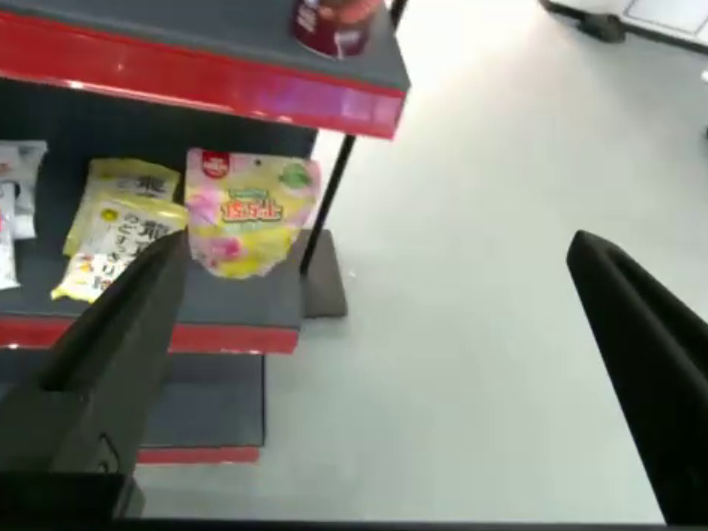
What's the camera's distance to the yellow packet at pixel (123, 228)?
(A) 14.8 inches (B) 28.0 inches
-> B
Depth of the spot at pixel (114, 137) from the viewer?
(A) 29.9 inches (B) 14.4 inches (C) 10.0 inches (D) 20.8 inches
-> A
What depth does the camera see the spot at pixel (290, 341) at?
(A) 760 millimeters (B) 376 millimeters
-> A
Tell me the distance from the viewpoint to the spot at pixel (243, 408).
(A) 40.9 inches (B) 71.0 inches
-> A
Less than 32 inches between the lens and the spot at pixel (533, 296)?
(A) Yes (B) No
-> B
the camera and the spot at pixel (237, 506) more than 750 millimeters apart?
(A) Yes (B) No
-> A
